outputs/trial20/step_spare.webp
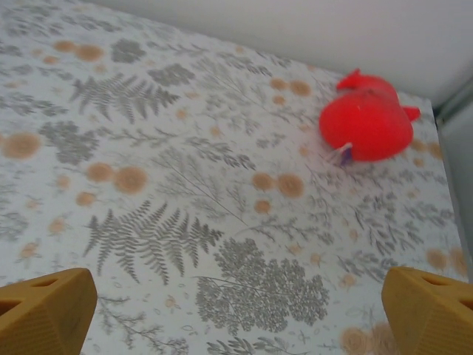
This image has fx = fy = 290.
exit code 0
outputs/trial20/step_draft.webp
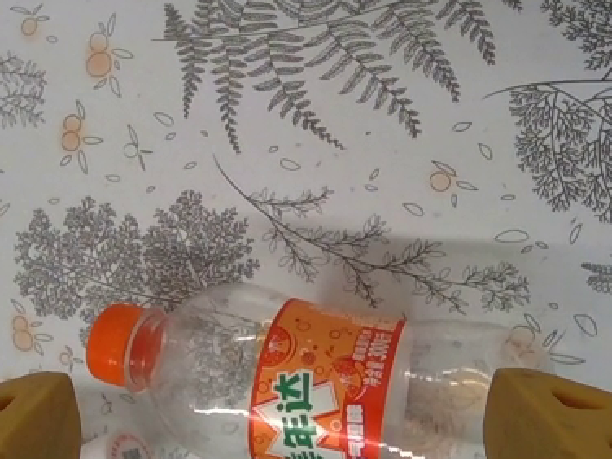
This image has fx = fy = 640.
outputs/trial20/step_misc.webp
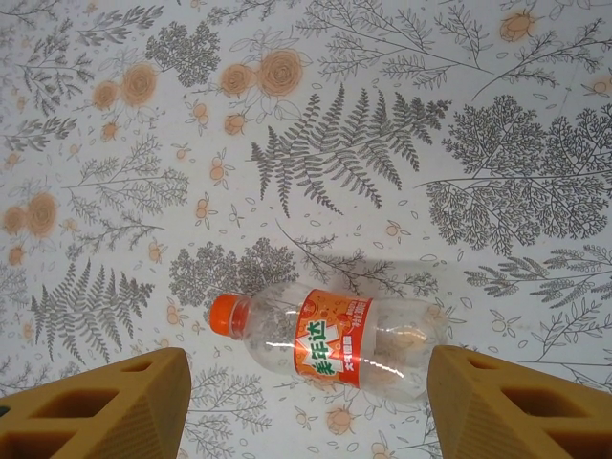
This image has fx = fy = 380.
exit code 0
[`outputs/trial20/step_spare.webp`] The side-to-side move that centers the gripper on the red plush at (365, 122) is 167 millimetres right.
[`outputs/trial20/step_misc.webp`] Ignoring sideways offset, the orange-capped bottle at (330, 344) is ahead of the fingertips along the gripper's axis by 101 millimetres.
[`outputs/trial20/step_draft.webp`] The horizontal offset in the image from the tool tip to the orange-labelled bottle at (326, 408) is 14 millimetres right.
